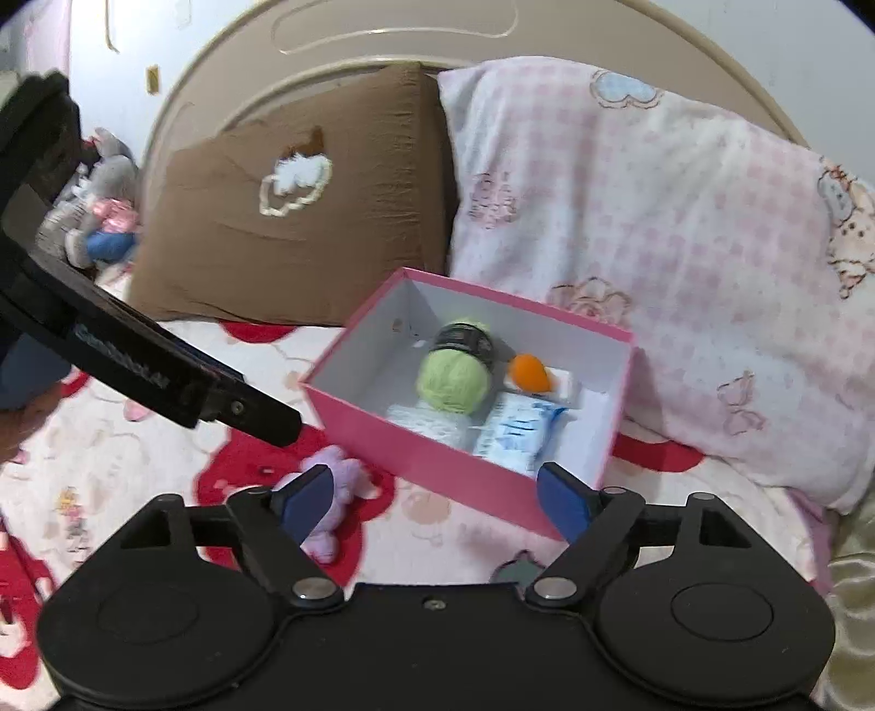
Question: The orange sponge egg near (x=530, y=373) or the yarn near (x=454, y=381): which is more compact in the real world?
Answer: the orange sponge egg

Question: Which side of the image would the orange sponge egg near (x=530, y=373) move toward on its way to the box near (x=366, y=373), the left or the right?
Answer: left

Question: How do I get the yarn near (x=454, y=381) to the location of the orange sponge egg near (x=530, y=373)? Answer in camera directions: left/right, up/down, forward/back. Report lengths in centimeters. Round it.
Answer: right by 9 cm / up by 1 cm / forward by 2 cm

